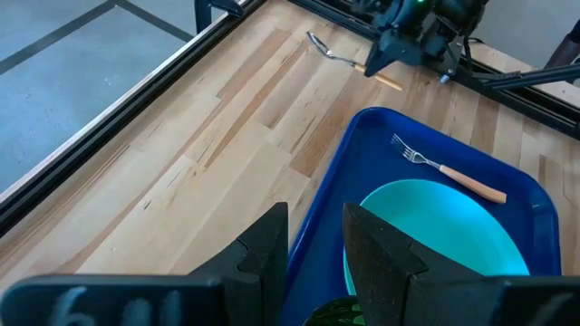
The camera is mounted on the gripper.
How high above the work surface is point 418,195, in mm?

26 mm

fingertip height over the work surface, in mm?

284 mm

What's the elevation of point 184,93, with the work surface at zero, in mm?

0 mm

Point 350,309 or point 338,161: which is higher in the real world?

point 350,309

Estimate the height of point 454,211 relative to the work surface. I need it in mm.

22 mm

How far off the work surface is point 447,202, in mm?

28 mm

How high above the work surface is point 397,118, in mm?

20 mm

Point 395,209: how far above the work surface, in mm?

15 mm

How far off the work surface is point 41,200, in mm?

0 mm

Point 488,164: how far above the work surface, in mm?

18 mm

